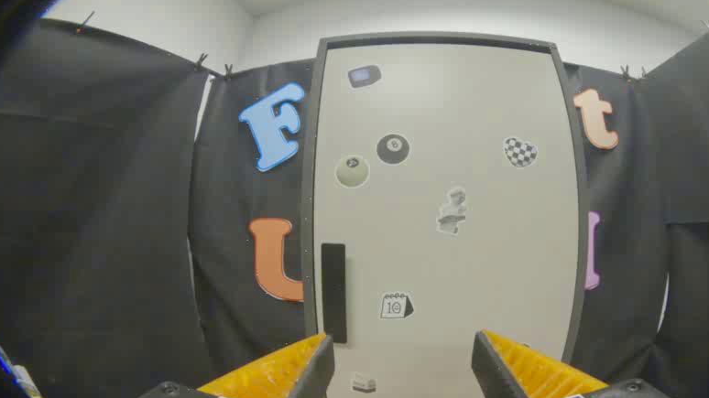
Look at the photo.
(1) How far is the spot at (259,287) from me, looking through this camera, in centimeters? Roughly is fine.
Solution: Roughly 109 cm
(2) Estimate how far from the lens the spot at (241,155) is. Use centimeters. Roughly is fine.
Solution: Roughly 122 cm
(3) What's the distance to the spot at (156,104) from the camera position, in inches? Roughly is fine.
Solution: Roughly 39 in
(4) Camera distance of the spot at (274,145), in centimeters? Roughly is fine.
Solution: Roughly 117 cm
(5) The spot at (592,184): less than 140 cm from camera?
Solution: Yes
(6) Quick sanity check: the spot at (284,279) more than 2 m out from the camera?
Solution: No
